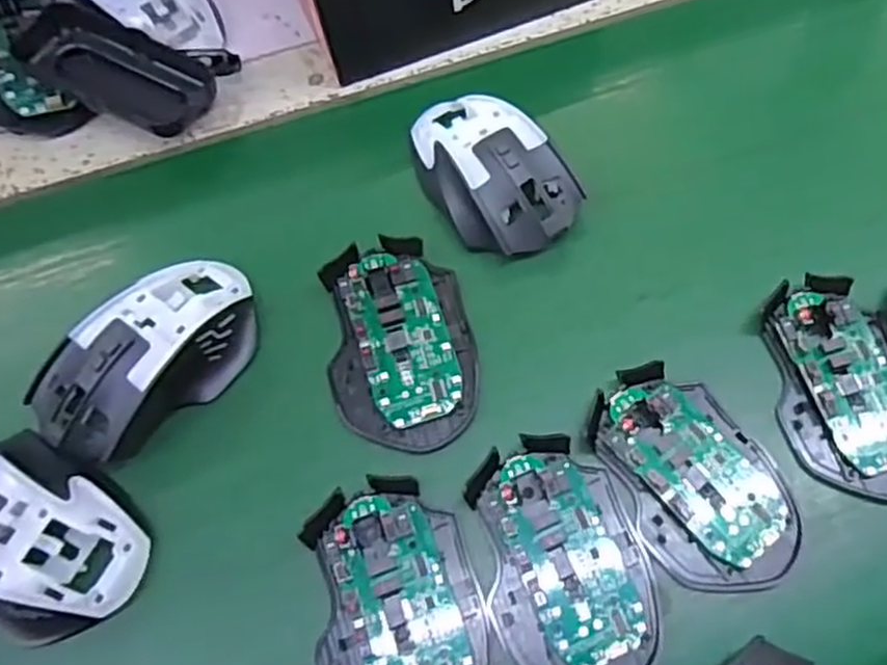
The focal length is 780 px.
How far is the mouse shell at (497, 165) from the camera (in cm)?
43.8
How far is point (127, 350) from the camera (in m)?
0.37
